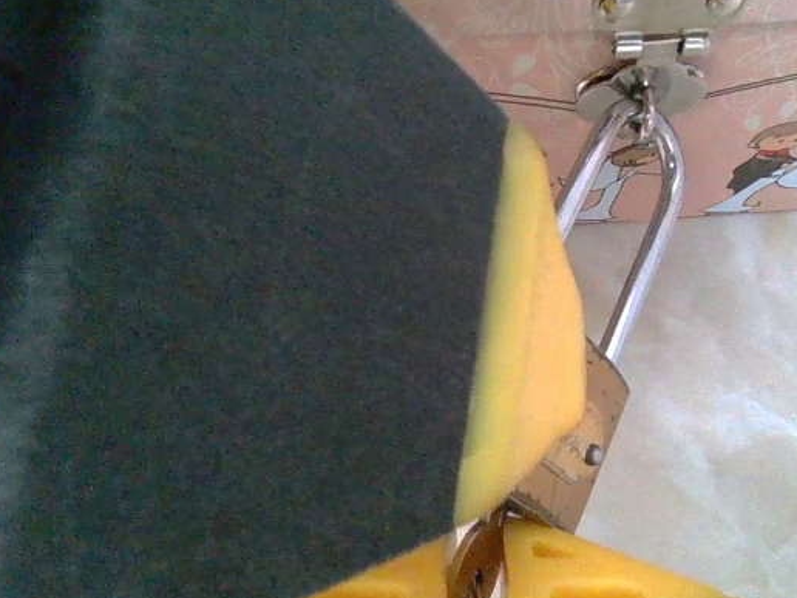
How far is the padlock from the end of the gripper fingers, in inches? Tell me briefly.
The distance separating the padlock from the fingertips is 0.7 inches.
